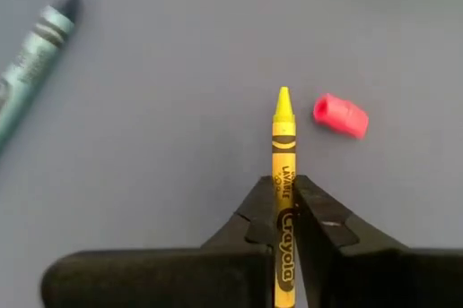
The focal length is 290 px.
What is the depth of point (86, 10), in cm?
11.4
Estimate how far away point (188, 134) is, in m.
0.118
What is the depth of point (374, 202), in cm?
12.6
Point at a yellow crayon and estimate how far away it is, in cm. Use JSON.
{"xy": [283, 142], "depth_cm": 10.3}
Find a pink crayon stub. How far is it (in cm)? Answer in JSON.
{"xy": [340, 117], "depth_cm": 11.6}
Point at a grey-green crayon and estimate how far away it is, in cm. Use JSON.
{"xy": [20, 71], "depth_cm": 11.0}
